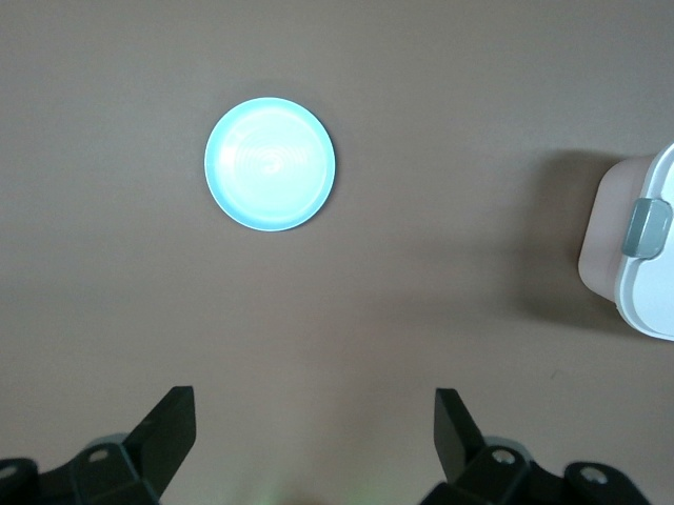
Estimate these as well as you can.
### What's the actual width across the light blue plate? Use cm. Just the number.
19

### Using depth, how far is the grey latch at (647, 228) from the light blue plate at (271, 163)? Use cm. Just the number.
47

